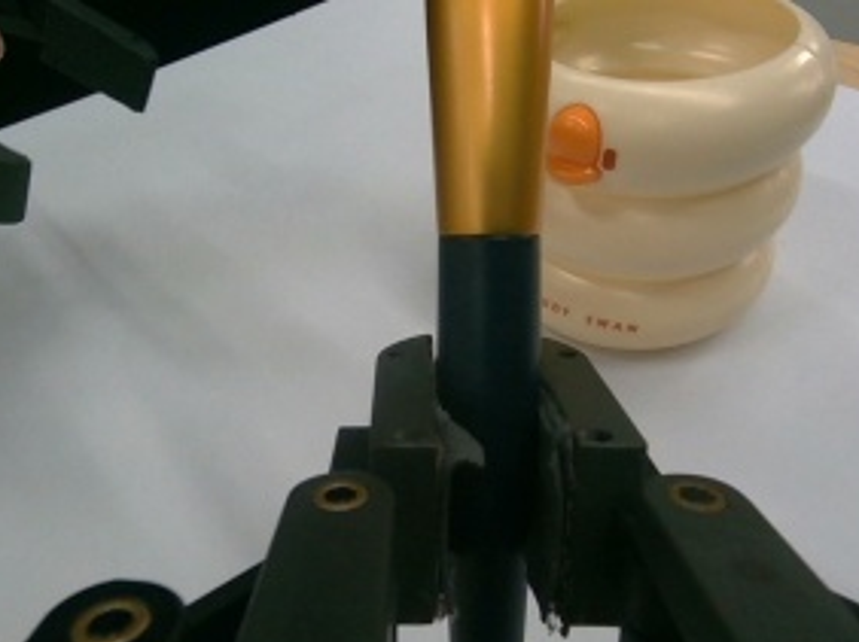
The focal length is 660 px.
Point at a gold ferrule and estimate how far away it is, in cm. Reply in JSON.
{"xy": [485, 34], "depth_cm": 6.5}
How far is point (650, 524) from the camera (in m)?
0.066
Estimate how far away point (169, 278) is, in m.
0.302
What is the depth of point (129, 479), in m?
0.229
